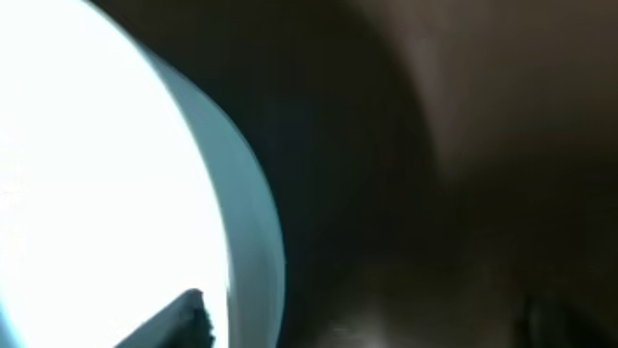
1. Estimate how far from the lens the point at [383, 65] is.
a. 12.3 centimeters
b. 8.1 centimeters
a. 12.3 centimeters
2. Roughly how much farther back than the point at [195, 345] is the point at [343, 273]?
a. 7.5 centimeters
b. 5.3 centimeters
c. 3.8 centimeters
d. 10.5 centimeters
c. 3.8 centimeters
3. What's the distance from my viewpoint to the point at [35, 252]?
a. 14.7 centimeters
b. 9.1 centimeters
a. 14.7 centimeters
4. Give the depth of the point at [520, 287] relative to the camera.
a. 11.4 centimeters
b. 22.2 centimeters
a. 11.4 centimeters
5. How much distance separates the camera from the point at [316, 18]?
a. 12.9 centimeters
b. 2.9 centimeters
c. 6.1 centimeters
d. 27.1 centimeters
a. 12.9 centimeters
